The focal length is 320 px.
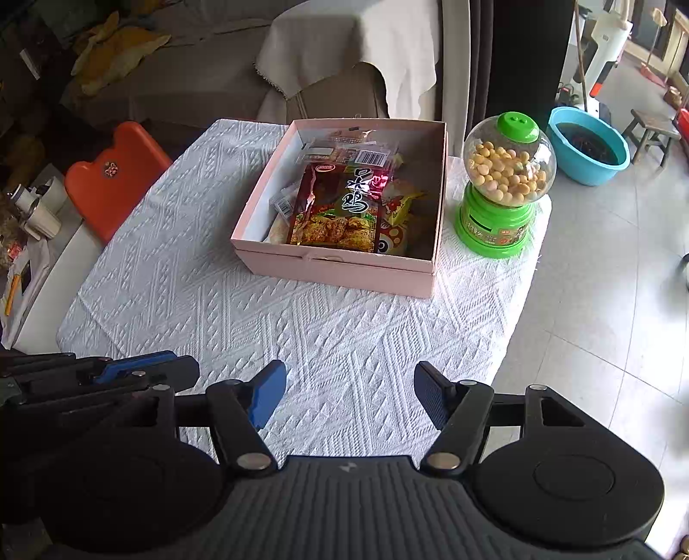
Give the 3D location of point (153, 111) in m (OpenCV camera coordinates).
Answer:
(-0.905, -0.828, 1.114)

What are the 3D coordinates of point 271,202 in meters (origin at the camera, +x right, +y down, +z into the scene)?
(-0.090, -0.103, 0.358)

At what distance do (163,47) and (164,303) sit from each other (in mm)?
2062

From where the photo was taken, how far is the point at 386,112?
67.7 centimetres

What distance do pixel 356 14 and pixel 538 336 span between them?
0.908 metres

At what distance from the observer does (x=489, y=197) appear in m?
0.259

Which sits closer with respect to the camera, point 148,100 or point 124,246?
point 124,246

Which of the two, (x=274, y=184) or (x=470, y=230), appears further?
(x=274, y=184)

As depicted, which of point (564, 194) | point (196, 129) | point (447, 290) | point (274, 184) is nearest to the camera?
point (447, 290)

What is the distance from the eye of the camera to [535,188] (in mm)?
232

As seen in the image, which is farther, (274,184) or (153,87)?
(153,87)

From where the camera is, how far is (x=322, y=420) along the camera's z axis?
280mm

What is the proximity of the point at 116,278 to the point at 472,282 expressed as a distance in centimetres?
50.3

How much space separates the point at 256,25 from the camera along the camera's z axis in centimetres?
103.9

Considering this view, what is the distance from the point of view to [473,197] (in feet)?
0.952

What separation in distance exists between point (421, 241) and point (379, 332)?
0.326 ft

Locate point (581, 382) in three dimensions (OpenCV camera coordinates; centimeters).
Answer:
(65.6, 25.8, 70.5)

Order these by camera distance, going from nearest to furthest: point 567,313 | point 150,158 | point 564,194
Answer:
point 150,158 < point 567,313 < point 564,194

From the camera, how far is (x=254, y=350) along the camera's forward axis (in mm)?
321

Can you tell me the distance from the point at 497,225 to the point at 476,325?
0.323 ft

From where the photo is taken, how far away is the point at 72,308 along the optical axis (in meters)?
0.408

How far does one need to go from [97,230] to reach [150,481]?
103.9 centimetres

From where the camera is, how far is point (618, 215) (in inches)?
35.16
